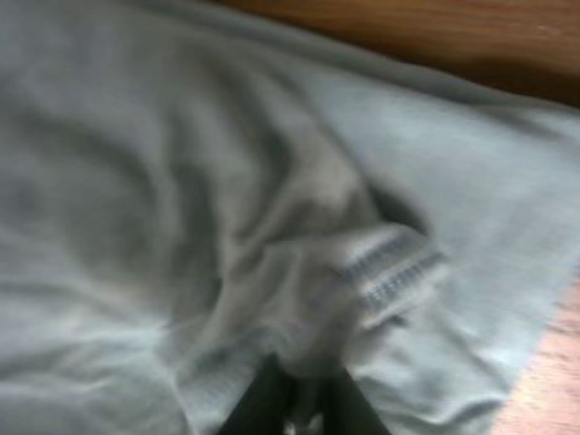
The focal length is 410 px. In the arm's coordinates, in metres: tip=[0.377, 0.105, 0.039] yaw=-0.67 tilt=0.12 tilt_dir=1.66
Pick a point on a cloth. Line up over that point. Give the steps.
Cloth: pixel (214, 192)
Going straight down, the gripper lands at: (311, 295)
Error right in the image ≈ -0.030 m
Error up in the image ≈ 0.033 m
Image right, in the arm's axes = (cos(yaw), sin(yaw)) = (cos(-0.67), sin(-0.67)) = (0.784, -0.621)
Image up, in the arm's axes = (-sin(yaw), cos(yaw)) = (0.621, 0.784)
Move = error right × image right + error up × image up = -0.030 × (0.784, -0.621) + 0.033 × (0.621, 0.784) = (-0.003, 0.045) m
Goal = tip + move = (0.377, 0.105) + (-0.003, 0.045) = (0.374, 0.150) m
Distance to move = √((-0.003)² + 0.045²) = 0.045 m
Lined up before moving (within 0.02 m)? 0.045 ≥ 0.02, so no
